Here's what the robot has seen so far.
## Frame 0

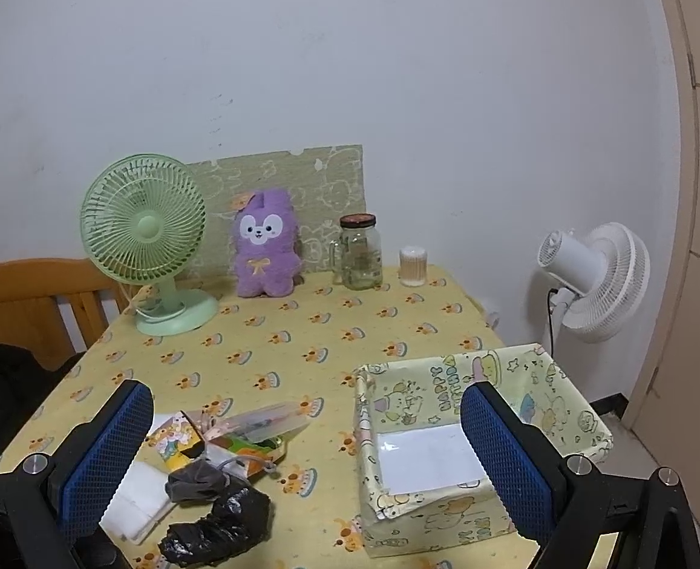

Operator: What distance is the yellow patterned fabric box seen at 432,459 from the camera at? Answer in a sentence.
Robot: The z-distance from the camera to the yellow patterned fabric box seen at 432,459 is 0.335 m.
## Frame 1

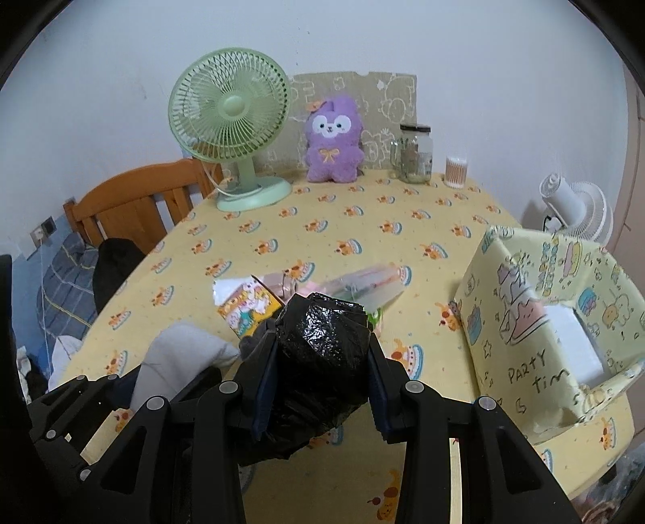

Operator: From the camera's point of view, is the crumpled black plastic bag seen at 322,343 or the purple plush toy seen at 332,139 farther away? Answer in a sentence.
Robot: Given the purple plush toy seen at 332,139 and the crumpled black plastic bag seen at 322,343, the farther one from the lens is the purple plush toy.
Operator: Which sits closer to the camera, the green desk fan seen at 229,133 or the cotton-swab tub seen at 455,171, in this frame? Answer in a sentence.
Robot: The green desk fan seen at 229,133 and the cotton-swab tub seen at 455,171 differ in depth, and the closer of them is the green desk fan.
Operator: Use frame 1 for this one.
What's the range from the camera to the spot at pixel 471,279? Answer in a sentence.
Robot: From where the picture was taken, the spot at pixel 471,279 is about 0.188 m away.
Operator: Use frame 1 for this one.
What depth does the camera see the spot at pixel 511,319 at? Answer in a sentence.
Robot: The estimated depth of the spot at pixel 511,319 from the camera is 0.120 m.
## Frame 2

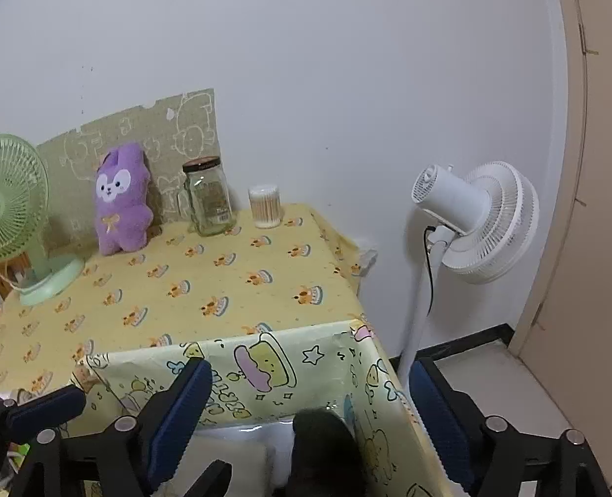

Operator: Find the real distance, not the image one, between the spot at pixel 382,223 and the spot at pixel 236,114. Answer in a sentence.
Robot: A string stretched from the spot at pixel 382,223 to the spot at pixel 236,114 would measure 0.438 m.
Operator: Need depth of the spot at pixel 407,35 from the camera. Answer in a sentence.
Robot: The spot at pixel 407,35 sits 0.547 m from the camera.
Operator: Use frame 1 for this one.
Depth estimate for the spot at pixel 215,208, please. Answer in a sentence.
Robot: The camera's distance to the spot at pixel 215,208 comes out to 0.505 m.
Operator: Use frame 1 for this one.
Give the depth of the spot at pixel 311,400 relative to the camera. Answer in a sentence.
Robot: Looking through the camera, the spot at pixel 311,400 is about 0.099 m away.
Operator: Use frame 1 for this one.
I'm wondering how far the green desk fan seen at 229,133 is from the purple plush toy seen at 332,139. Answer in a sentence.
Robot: Taking depth into account, the purple plush toy seen at 332,139 and the green desk fan seen at 229,133 are 0.244 m apart.
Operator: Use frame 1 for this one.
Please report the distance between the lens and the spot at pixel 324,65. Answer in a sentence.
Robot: Along the camera's viewing axis, the spot at pixel 324,65 is 0.450 m out.
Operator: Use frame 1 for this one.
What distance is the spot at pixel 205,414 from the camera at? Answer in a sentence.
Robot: The spot at pixel 205,414 has a depth from the camera of 0.060 m.
